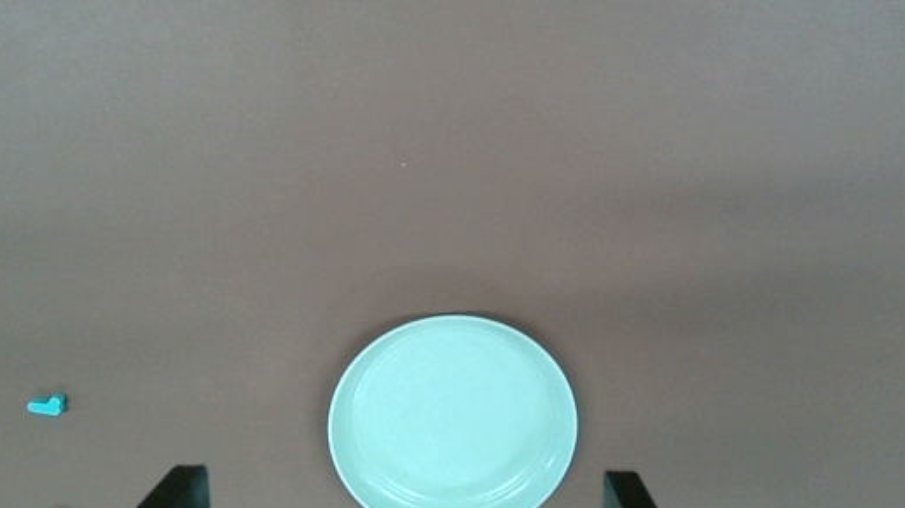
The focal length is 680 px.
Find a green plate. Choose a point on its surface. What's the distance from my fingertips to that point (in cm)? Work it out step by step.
Where the fingertips would meet: pixel (412, 486), depth ≈ 16.4 cm
Green plate: pixel (455, 425), depth ≈ 55.8 cm
Forward = object depth − fingertip depth = 55.8 − 16.4 = 39.4 cm
Right of the fingertips ≈ 0.9 cm
Down from the fingertips ≈ 9.3 cm
Straight-line distance = √(forward² + right² + down²) = √(39.4² + 0.9² + 9.3²) = 40.5 cm
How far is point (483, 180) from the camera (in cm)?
51.2
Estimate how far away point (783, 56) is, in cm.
49.6
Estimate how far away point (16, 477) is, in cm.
56.3
